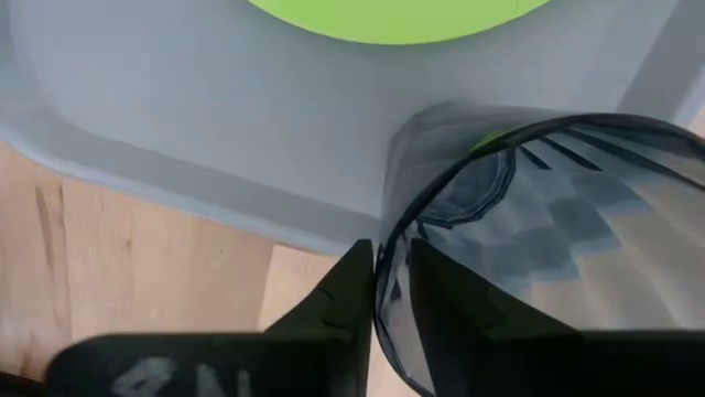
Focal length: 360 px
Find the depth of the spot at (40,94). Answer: About 19.9 centimeters.
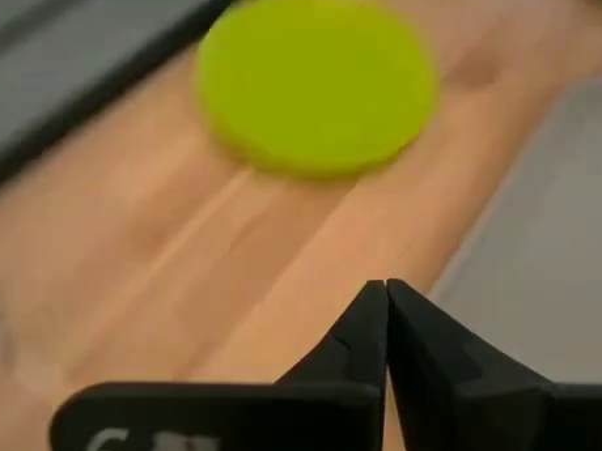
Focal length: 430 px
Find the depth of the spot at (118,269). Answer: About 35.5 centimeters.
